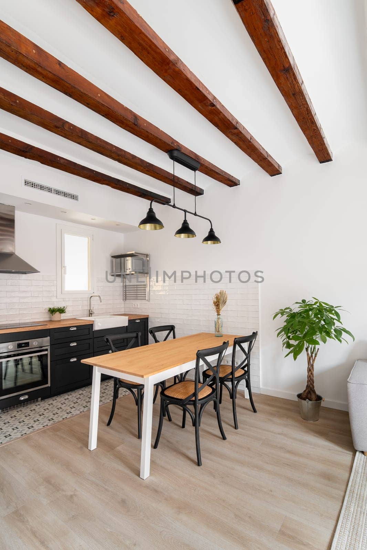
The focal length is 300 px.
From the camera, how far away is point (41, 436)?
111 inches

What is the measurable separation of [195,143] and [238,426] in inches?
118

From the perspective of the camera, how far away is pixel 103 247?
17.5 ft

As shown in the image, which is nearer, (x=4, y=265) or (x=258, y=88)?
(x=258, y=88)

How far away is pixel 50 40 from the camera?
1990 millimetres

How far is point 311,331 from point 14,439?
2965mm

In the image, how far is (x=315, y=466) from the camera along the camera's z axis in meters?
2.35

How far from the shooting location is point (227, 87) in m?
2.42

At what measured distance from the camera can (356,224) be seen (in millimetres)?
3316

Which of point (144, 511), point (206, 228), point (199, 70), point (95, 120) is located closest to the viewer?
point (144, 511)

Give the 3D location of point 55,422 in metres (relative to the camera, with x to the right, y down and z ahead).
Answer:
(-1.31, 1.52, 3.11)

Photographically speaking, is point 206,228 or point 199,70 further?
point 206,228

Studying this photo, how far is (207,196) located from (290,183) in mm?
1244

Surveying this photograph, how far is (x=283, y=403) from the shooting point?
142 inches

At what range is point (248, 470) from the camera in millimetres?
2303

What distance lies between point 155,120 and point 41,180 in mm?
1735

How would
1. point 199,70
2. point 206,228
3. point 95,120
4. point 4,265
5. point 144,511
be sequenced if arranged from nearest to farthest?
point 144,511, point 199,70, point 95,120, point 4,265, point 206,228

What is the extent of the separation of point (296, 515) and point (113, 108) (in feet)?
10.2

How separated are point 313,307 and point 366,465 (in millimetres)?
1455

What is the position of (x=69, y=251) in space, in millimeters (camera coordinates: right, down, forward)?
(-1818, -370, 4805)

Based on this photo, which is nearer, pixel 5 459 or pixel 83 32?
pixel 83 32

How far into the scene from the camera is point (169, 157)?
351 cm

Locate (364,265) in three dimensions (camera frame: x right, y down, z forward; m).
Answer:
(1.96, -0.11, 3.27)
